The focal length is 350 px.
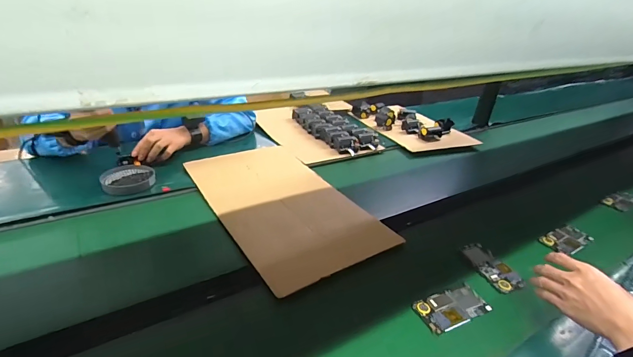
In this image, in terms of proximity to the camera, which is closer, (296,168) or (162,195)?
(162,195)

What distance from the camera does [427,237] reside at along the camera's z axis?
0.737 metres

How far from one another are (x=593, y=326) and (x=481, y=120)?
3.455ft

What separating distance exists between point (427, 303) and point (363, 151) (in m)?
0.591

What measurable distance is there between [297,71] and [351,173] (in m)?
0.327

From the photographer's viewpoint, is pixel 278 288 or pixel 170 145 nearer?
pixel 278 288

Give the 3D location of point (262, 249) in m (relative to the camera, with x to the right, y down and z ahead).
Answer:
(-0.104, 0.135, 0.673)

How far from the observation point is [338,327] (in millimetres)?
639

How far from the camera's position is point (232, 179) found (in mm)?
893

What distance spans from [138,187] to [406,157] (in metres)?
0.761

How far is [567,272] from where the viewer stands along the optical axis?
53.6cm

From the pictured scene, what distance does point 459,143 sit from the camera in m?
1.241

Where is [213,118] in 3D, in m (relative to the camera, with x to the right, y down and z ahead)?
(-0.309, -0.181, 1.061)

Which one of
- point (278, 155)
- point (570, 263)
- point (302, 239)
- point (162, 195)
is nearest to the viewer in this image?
point (570, 263)

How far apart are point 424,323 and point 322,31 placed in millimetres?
698

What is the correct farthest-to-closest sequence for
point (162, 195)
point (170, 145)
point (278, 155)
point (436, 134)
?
point (436, 134), point (278, 155), point (170, 145), point (162, 195)

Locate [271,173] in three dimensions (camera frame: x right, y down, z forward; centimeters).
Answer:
(-12.1, -1.4, 93.8)

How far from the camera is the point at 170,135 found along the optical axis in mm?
933

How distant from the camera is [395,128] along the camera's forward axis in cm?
131.3

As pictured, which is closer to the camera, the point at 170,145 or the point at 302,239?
the point at 302,239

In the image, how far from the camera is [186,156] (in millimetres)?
1016

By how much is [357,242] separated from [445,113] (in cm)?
95.3

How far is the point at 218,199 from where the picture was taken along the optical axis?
0.802m
